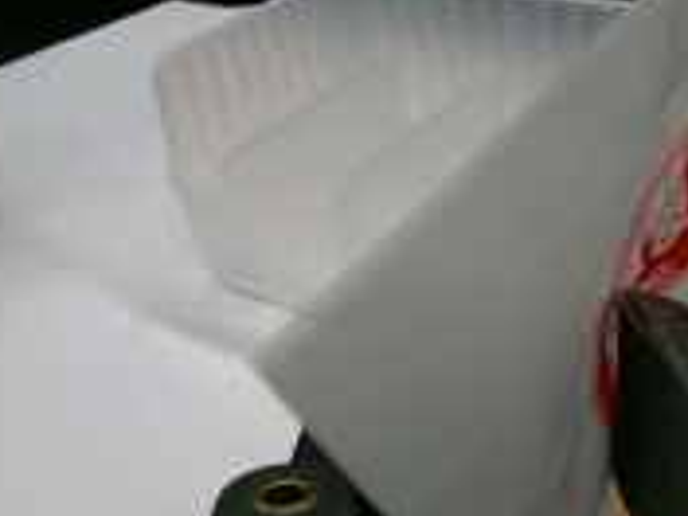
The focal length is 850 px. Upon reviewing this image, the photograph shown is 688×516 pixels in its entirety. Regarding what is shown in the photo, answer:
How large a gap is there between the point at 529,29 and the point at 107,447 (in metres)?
0.238

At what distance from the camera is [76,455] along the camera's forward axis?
0.966 ft

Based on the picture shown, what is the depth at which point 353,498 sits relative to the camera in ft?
0.244

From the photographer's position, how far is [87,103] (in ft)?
1.844

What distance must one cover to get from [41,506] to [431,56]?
25.1 centimetres

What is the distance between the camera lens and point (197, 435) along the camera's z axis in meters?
0.294

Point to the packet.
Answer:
[646, 232]

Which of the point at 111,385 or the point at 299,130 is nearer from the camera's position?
the point at 111,385

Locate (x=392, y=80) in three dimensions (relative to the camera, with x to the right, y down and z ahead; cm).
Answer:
(2.4, -8.2, 40.4)

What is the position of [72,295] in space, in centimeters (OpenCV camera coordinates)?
(-11.4, 1.7, 38.0)

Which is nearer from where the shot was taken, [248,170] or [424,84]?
[248,170]

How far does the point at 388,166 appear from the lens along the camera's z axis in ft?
1.029

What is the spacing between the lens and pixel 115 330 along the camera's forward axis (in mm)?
353

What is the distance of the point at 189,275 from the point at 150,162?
12.5 cm

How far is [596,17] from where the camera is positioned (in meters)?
0.345

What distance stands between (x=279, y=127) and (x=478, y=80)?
10.1 centimetres

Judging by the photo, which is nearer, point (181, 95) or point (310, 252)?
point (310, 252)

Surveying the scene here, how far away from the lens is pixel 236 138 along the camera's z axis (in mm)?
373
